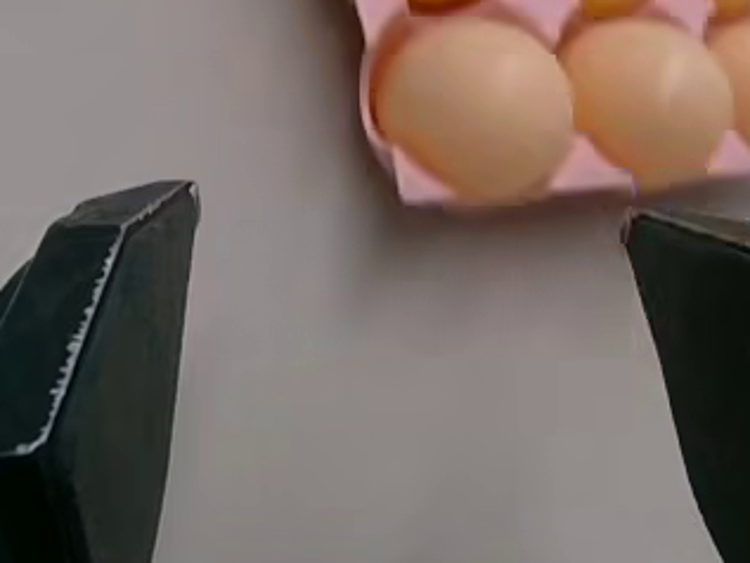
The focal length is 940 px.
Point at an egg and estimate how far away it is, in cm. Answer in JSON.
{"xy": [474, 98], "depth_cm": 19.1}
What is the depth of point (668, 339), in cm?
9.4
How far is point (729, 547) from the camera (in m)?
0.084
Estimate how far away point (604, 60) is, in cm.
21.3
